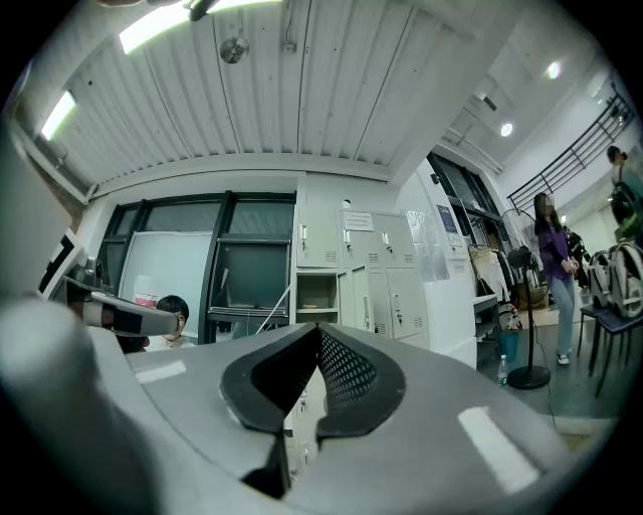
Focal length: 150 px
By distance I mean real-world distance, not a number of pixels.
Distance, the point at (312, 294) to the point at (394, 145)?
around 196 centimeters
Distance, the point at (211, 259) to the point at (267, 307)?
around 80 centimeters
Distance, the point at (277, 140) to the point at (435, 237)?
around 198 centimeters
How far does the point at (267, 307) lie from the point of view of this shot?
around 152 centimeters
